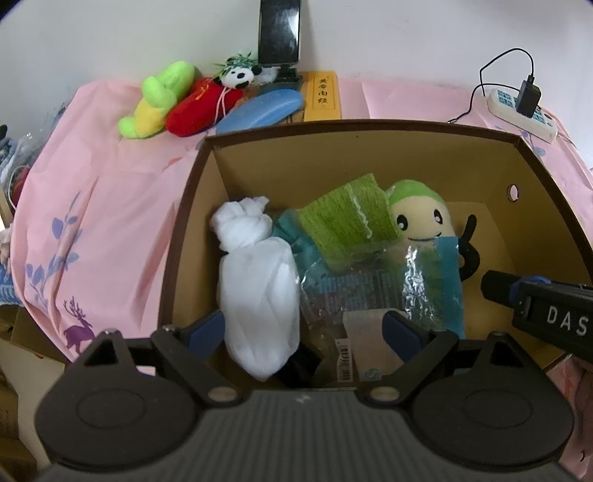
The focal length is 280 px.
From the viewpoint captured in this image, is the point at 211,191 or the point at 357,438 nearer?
the point at 357,438

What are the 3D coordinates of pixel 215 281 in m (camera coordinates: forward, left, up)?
(0.205, 0.070, -0.027)

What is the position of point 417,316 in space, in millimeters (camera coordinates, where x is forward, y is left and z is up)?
(173, -75, -47)

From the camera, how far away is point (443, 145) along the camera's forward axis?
221 millimetres

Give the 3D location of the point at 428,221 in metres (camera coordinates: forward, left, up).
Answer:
(0.193, -0.092, 0.019)

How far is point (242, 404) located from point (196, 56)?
0.59 meters

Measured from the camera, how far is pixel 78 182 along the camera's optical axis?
348mm

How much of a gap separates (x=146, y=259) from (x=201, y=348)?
0.22 metres

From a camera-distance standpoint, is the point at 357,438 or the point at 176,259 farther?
the point at 176,259

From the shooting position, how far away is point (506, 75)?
387 mm

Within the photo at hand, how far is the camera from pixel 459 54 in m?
0.38

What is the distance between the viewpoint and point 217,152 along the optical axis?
0.700 feet

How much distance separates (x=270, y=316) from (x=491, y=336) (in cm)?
12.7

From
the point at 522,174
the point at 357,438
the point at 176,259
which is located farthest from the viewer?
the point at 522,174

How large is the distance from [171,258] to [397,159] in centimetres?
20.6

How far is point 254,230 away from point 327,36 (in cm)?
42.7

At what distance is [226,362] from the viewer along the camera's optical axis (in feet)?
0.64

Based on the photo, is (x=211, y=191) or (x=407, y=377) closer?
(x=407, y=377)

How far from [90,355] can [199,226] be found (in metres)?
0.14

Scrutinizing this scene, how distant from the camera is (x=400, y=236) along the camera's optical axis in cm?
18.8

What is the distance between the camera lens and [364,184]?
8.25 inches

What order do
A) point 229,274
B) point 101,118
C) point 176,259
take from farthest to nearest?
1. point 101,118
2. point 229,274
3. point 176,259

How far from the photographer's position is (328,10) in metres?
0.35
